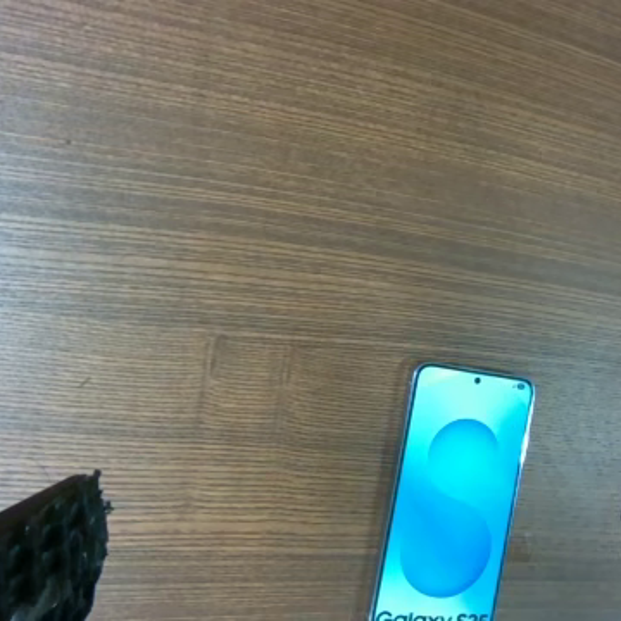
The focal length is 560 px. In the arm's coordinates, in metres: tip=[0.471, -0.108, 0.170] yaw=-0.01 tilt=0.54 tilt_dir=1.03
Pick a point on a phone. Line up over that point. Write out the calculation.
Phone: at (470, 411)
Where the gripper would land: (263, 381)
Offset right in the picture: about 0.106 m
Offset up in the picture: about -0.017 m
Picture right, in the arm's axes = (cos(yaw), sin(yaw)) = (cos(-0.01), sin(-0.01)) = (1.000, -0.010)
Picture up, in the arm's axes = (-sin(yaw), cos(yaw)) = (0.010, 1.000)
Move = offset right * picture right + offset up * picture up = 0.106 * (1.000, -0.010) + (-0.017) * (0.010, 1.000) = (0.106, -0.018) m
New position = tip + move = (0.471, -0.108) + (0.106, -0.018) = (0.577, -0.126) m
Distance to move = sqrt(0.106^2 + (-0.018)^2) = 0.108 m
Already lined up (within 0.02 m)? 0.108 >= 0.02, so no
